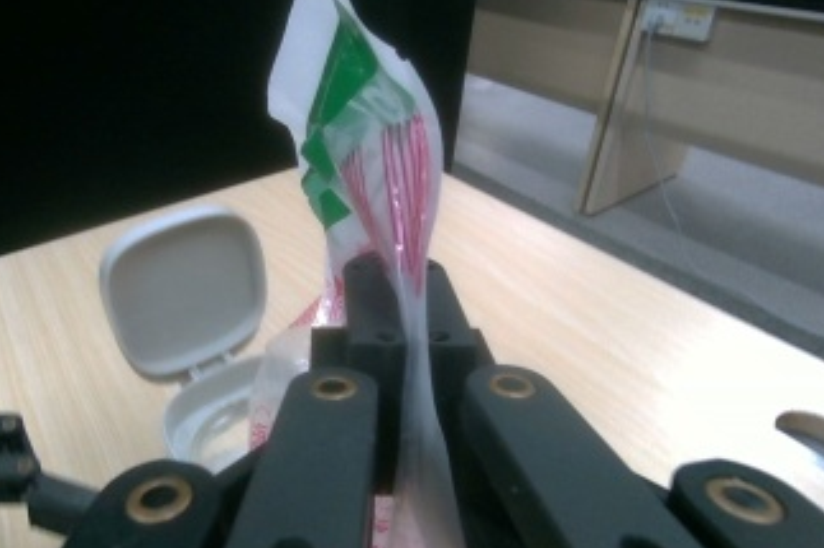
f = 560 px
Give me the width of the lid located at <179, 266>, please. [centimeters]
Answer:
around 7.3 cm
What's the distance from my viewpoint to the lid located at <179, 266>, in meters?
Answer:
around 0.244 m
